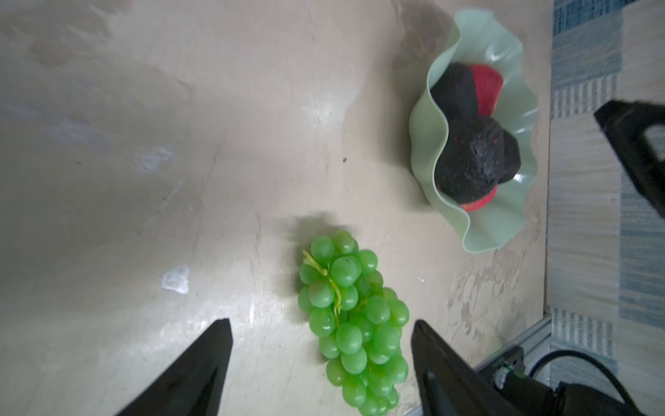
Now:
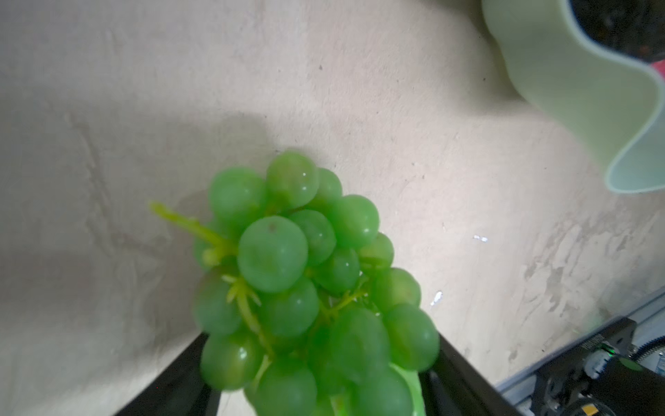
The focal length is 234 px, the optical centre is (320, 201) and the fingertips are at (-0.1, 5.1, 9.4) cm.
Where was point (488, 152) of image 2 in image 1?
[420, 230]
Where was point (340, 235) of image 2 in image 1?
[362, 268]
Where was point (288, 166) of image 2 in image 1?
[342, 236]
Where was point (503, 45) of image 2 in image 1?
[421, 182]
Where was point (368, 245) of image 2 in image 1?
[371, 275]
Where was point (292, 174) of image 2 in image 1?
[344, 239]
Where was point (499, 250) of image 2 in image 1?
[431, 288]
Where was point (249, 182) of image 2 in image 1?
[330, 242]
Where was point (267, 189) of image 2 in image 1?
[335, 246]
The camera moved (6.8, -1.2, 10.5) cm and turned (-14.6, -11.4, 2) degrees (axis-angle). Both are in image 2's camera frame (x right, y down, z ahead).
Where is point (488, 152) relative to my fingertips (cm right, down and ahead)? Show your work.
Match in image 1: (420, 230)
Lens distortion: small, but non-square pixels can throw off triangulation
Estimated depth ≈ 15.1 cm
Right of the camera ≈ 10.9 cm
Down from the camera ≈ -3.0 cm
From the fingertips = (right, down, depth) − fingertips = (10.9, -3.0, 15.1) − (-0.1, 5.1, 9.4) = (11.0, -8.1, 5.7) cm
Between the fingers? no
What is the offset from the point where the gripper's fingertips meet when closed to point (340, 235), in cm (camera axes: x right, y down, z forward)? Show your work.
Match in image 1: (362, 268)
Lens distortion: small
Corrected for the turn = (362, 268) rotated by (14.6, 11.4, -2) degrees = (411, 206)
Disparity in x = 411 − 340 = 71 px
Pixels from centre = 411 − 320 = 91 px
Depth = (focal length × move right − pixels from centre × move ahead) / disparity = (234 × 6.8 − 91 × 10.5) / 71 = (1591.2 − 955.5) / 71 = 635.7 / 71 = 9.0 cm
Right of the camera = (x − centre x) × depth / focal length = (340 − 320) × 9.0 / 234 = 0.8 cm
Down from the camera = (y − centre y) × depth / focal length = (235 − 201) × 9.0 / 234 = 1.3 cm
From the fingertips = (right, down, depth) − fingertips = (0.8, 1.3, 9.0) − (-0.1, 5.1, 9.4) = (0.9, -3.8, -0.4) cm
Between the fingers? no
